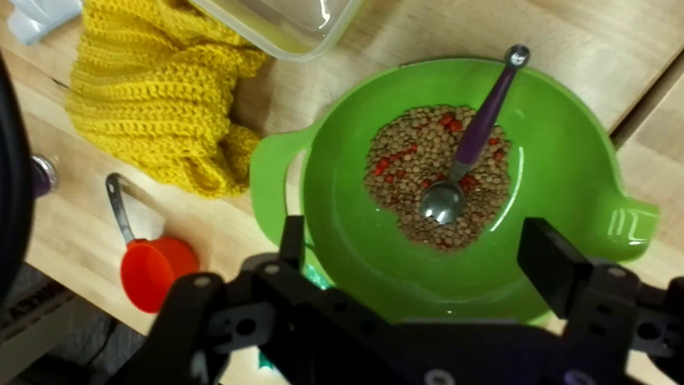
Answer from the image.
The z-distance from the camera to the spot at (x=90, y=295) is 487 millimetres.
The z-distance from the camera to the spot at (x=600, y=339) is 83 millimetres.
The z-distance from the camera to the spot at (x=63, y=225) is 453 millimetres.
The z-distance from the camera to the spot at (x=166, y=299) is 100 millimetres.
